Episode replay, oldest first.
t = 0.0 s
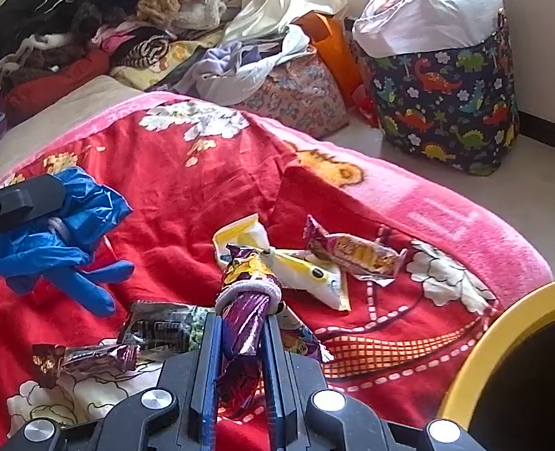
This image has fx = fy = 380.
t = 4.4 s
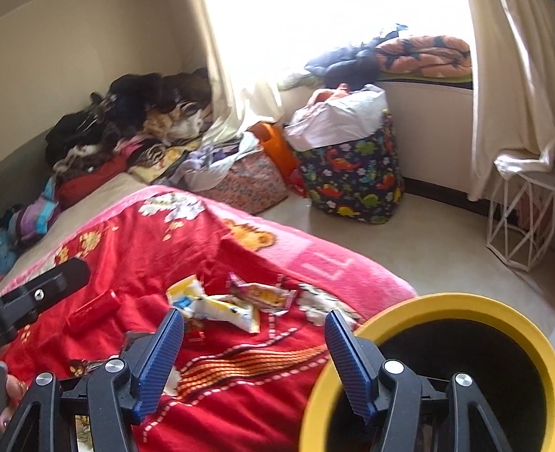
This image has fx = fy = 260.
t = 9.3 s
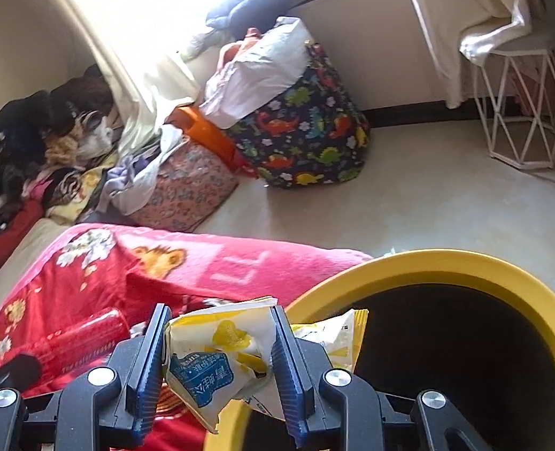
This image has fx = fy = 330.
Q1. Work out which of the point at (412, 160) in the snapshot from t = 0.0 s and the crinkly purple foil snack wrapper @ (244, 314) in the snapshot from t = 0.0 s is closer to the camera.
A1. the crinkly purple foil snack wrapper @ (244, 314) in the snapshot from t = 0.0 s

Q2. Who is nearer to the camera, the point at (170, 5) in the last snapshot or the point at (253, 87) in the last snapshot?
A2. the point at (253, 87) in the last snapshot

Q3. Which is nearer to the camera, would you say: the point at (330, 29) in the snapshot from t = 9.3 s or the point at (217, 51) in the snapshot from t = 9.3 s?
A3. the point at (330, 29) in the snapshot from t = 9.3 s

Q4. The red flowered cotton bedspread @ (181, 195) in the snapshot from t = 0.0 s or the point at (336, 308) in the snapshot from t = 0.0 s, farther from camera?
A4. the red flowered cotton bedspread @ (181, 195) in the snapshot from t = 0.0 s

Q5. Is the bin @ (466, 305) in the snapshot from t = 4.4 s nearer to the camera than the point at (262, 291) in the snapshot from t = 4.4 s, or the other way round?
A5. the bin @ (466, 305) in the snapshot from t = 4.4 s

